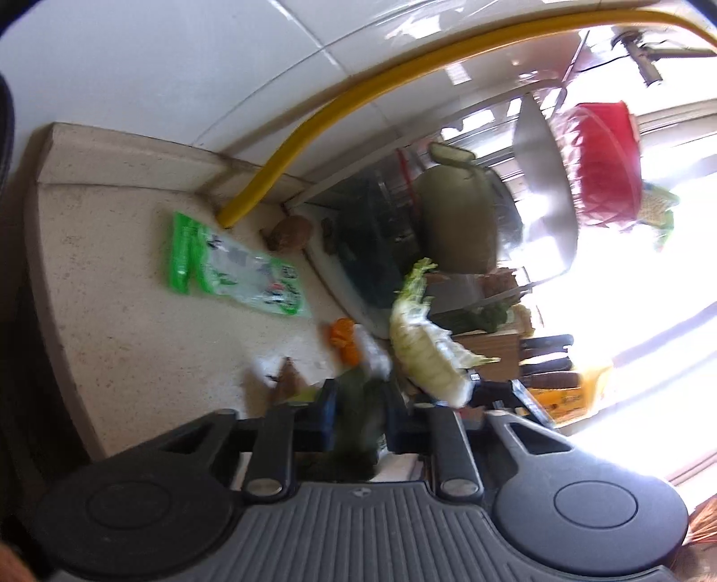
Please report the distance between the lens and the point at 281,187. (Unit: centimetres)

36.1 cm.

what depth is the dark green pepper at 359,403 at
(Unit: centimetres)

11.2 cm.

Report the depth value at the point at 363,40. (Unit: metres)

0.179 m.

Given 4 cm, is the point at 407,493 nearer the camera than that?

No.

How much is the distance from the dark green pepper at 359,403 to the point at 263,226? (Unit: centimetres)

29.1 cm.

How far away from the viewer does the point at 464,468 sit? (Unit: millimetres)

66 mm.

